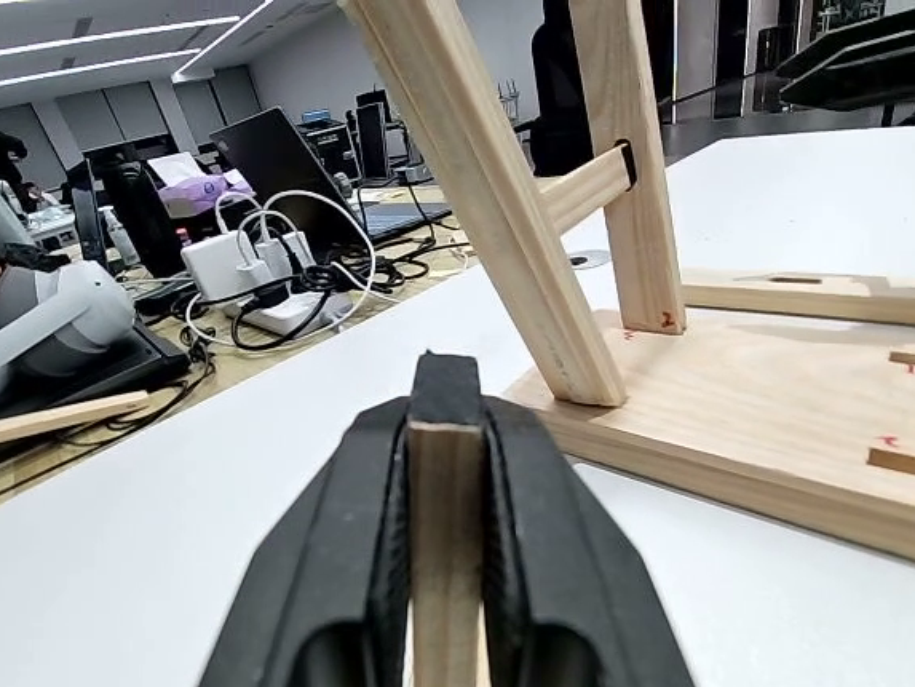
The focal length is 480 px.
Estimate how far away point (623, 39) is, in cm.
25.3
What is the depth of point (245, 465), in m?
0.320
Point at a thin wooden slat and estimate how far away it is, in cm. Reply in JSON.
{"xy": [422, 47], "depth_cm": 16.5}
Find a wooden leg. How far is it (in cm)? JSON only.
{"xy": [613, 55], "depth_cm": 25.9}
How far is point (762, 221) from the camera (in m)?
0.515
